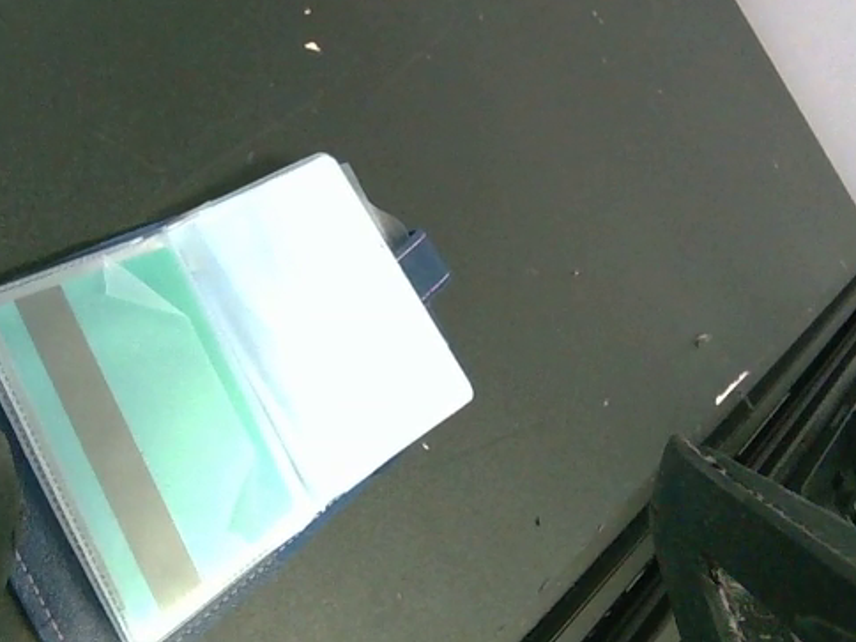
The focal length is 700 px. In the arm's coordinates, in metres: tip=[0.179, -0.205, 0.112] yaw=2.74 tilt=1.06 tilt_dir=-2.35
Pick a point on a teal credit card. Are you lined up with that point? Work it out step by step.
Teal credit card: pixel (175, 483)
Spot straight below the gripper: (119, 534)
Offset right in the picture ≈ 0.013 m
Offset up in the picture ≈ 0.013 m
Picture right, in the arm's axes = (cos(yaw), sin(yaw)) = (cos(2.74), sin(2.74)) = (-0.920, 0.391)
Picture up, in the arm's axes = (-sin(yaw), cos(yaw)) = (-0.391, -0.920)
Move = offset right × picture right + offset up × picture up = 0.013 × (-0.920, 0.391) + 0.013 × (-0.391, -0.920) = (-0.017, -0.007) m
New position = tip + move = (0.179, -0.205) + (-0.017, -0.007) = (0.162, -0.212) m
Length of the move = √((-0.017)² + (-0.007)²) = 0.018 m
Lined up (within 0.02 m)? 0.018 < 0.02, so yes
